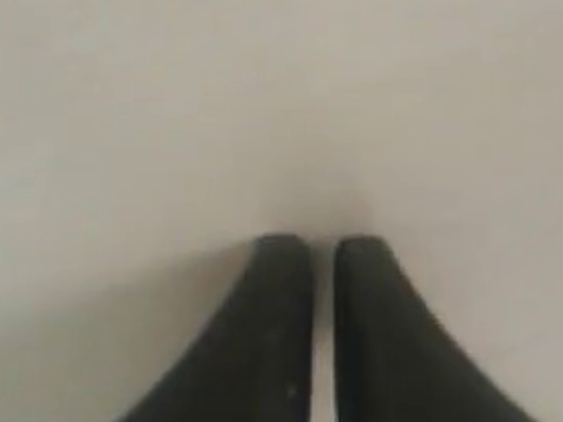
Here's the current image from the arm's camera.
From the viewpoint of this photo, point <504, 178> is 0.126 m away.
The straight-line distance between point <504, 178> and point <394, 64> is 0.022 m.
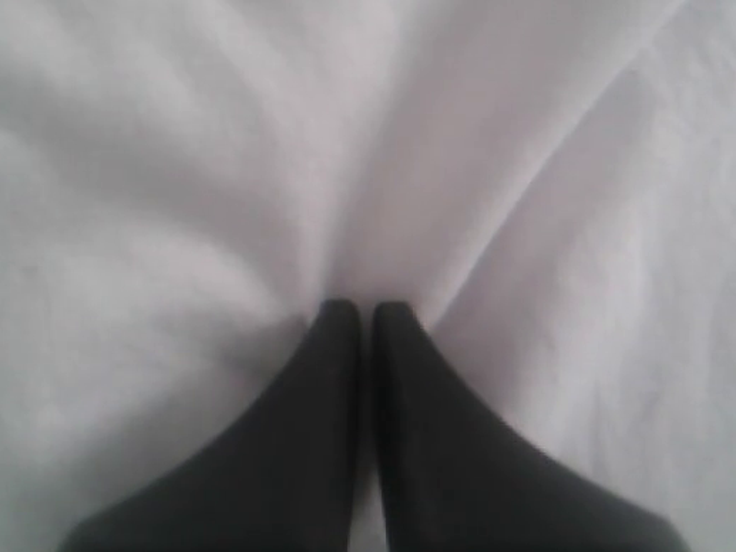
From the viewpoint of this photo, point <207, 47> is 0.119 m away.
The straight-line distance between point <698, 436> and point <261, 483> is 0.124 m.
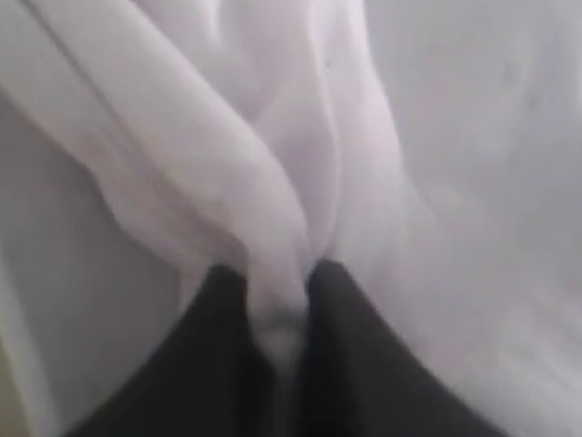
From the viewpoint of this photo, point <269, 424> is 0.109 m away.
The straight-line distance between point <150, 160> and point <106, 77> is 0.015 m.
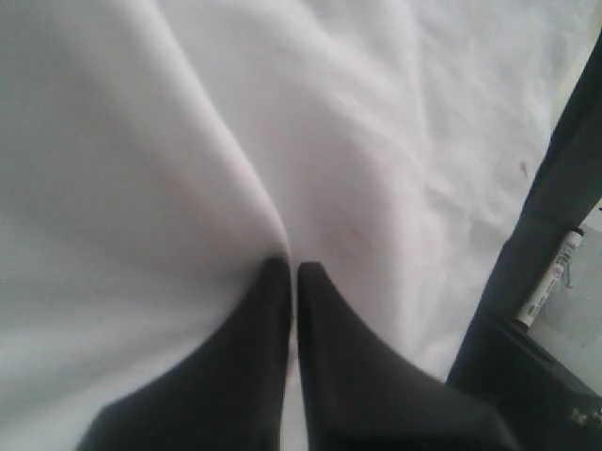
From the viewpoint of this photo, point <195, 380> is 0.070 m away.
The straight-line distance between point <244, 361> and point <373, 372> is 0.021 m.
